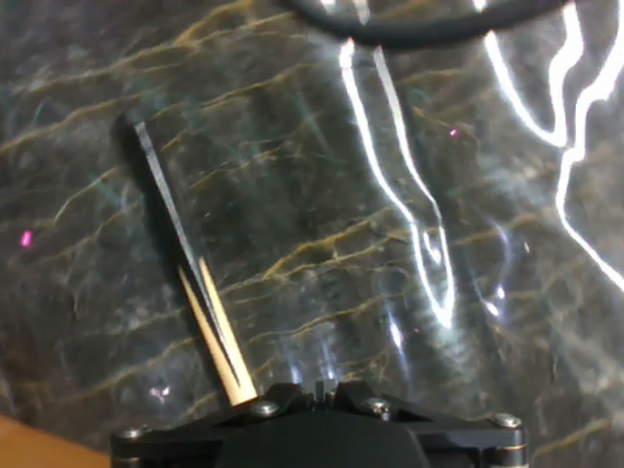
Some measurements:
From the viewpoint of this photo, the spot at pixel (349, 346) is 36 centimetres away.
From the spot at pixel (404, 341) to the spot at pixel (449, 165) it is 11 centimetres.
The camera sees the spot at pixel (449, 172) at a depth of 35 centimetres.
